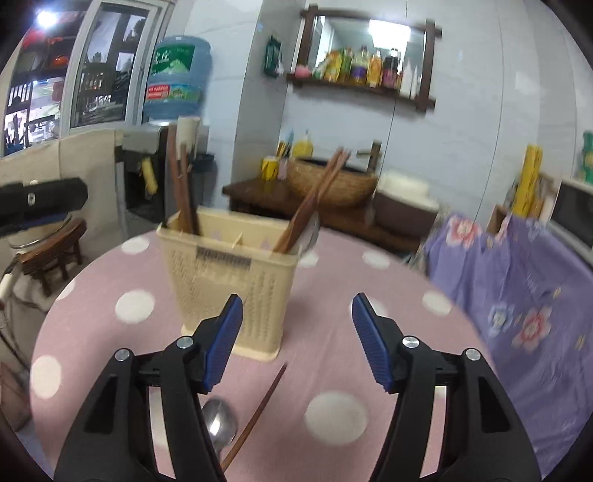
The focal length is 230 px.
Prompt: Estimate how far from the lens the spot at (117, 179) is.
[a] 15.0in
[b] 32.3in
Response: [b] 32.3in

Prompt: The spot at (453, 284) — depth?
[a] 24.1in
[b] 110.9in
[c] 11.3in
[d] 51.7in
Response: [a] 24.1in

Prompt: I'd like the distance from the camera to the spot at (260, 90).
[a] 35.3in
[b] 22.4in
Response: [a] 35.3in

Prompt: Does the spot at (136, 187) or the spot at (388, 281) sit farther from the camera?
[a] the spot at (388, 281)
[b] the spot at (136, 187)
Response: [b] the spot at (136, 187)

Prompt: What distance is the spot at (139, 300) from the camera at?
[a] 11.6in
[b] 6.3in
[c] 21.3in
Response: [a] 11.6in

